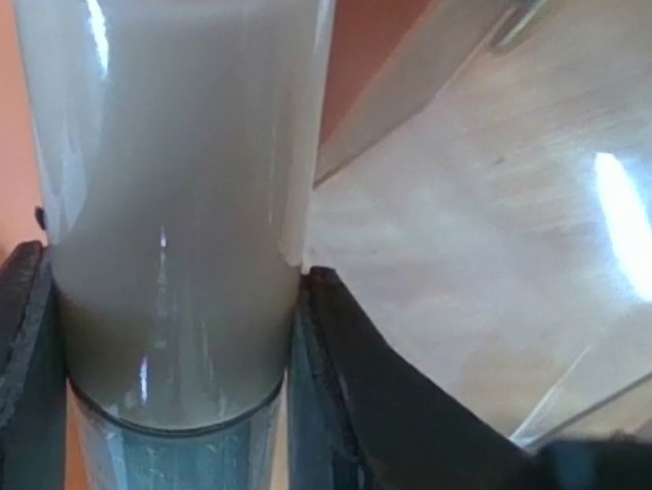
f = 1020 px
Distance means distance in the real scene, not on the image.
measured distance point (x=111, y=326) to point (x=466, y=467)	2in.
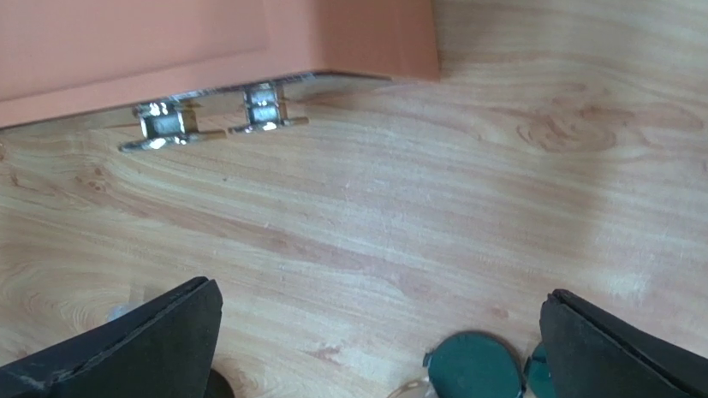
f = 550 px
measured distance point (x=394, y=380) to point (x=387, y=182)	5in.
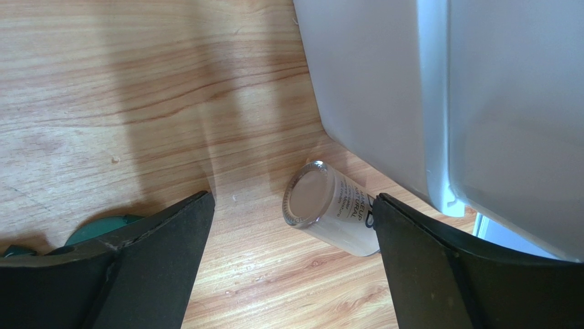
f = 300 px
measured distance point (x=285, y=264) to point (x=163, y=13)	6in.
